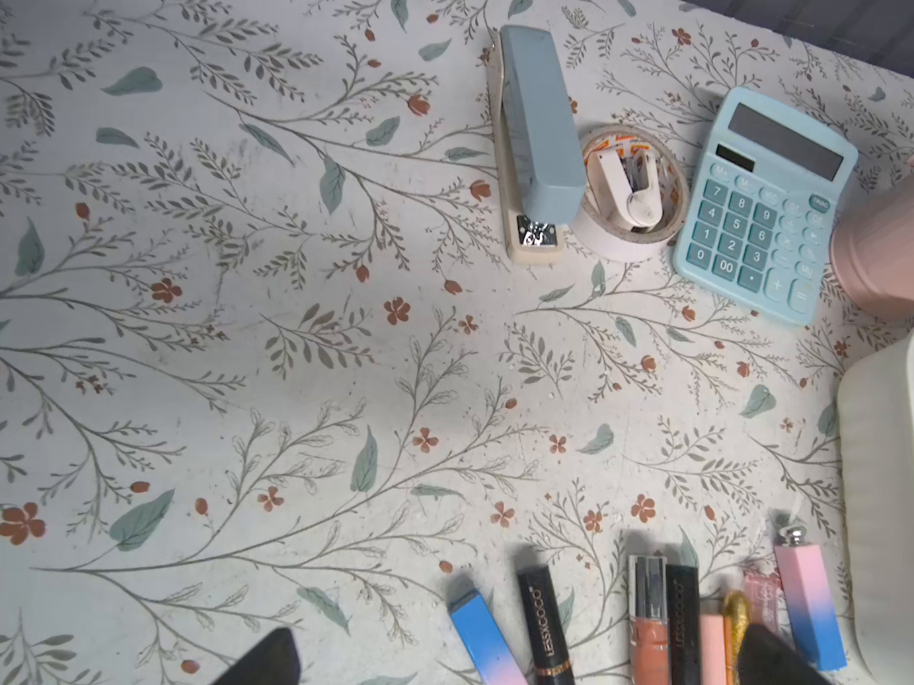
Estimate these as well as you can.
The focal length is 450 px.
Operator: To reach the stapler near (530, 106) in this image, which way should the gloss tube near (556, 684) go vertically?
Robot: up
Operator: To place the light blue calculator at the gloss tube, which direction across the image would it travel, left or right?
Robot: left
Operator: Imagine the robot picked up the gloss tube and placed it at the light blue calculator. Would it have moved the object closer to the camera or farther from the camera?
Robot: farther
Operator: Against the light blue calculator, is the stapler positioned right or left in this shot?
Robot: left
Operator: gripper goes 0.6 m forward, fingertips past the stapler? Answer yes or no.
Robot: yes
